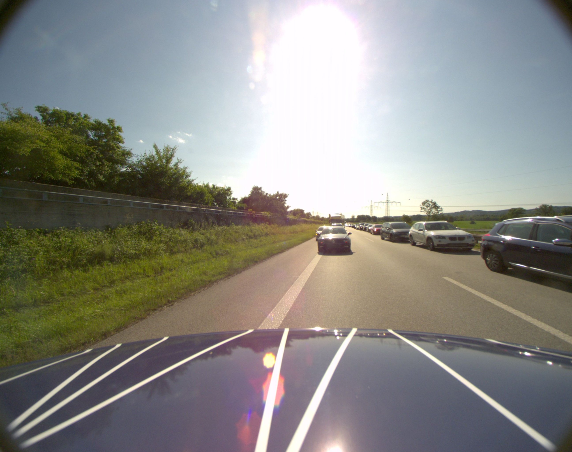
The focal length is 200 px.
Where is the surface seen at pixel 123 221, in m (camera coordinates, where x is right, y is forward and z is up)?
(-6.75, 8.30, 0.29)

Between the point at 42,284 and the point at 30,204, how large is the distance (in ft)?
8.82

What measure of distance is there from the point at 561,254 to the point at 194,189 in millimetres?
14889

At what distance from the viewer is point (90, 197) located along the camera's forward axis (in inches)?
285

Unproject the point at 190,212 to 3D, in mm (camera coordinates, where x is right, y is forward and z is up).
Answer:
(-5818, 12058, 945)

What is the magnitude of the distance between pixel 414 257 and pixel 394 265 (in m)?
2.38

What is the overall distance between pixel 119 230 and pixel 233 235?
274 inches

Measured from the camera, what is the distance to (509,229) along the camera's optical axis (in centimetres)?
548

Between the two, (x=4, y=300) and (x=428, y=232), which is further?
(x=428, y=232)

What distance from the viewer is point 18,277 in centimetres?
465

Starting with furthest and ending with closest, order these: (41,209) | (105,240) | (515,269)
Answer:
(105,240) → (41,209) → (515,269)

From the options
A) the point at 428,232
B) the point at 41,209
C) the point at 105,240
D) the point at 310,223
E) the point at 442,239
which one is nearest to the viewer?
the point at 41,209

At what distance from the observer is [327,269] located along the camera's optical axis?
24.7 feet

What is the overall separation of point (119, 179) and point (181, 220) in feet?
10.8

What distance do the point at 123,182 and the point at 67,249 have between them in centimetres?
497

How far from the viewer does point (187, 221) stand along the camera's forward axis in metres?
11.8

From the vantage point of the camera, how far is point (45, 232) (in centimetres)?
611

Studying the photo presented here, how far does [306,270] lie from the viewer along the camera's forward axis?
751 cm

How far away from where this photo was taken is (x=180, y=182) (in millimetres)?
11680

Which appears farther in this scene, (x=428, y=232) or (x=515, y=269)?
(x=428, y=232)

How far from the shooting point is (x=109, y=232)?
7.80m

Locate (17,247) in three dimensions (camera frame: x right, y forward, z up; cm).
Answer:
(-661, 493, -47)

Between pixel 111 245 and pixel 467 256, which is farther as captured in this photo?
pixel 467 256
